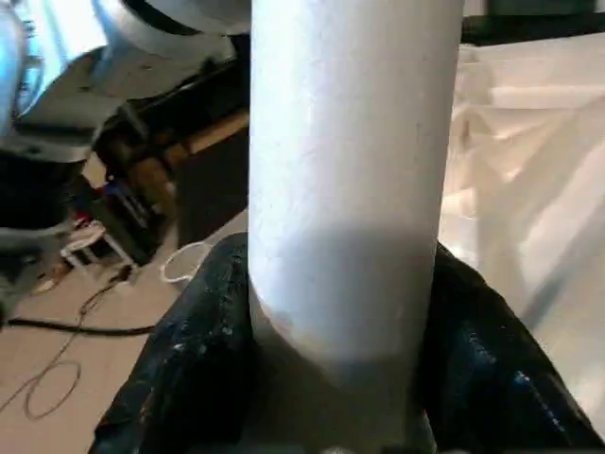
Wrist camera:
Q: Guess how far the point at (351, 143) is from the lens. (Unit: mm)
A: 64 millimeters
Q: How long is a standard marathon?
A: About 42.2 kilometres
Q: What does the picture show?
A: A black gripper holds a smooth white cylindrical object up close, with part of a robot arm, cables on the floor and white sheeting blurred behind it.
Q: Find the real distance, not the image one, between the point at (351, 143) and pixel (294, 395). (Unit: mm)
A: 52 millimeters
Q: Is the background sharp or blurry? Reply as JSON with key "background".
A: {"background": "blurry"}
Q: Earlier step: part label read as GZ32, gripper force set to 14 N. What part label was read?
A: The part label was GZ32.
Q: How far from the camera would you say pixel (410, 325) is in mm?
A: 77 millimeters
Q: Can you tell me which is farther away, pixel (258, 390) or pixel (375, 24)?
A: pixel (258, 390)
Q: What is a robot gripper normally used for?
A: It is used to grasp, hold and move objects.
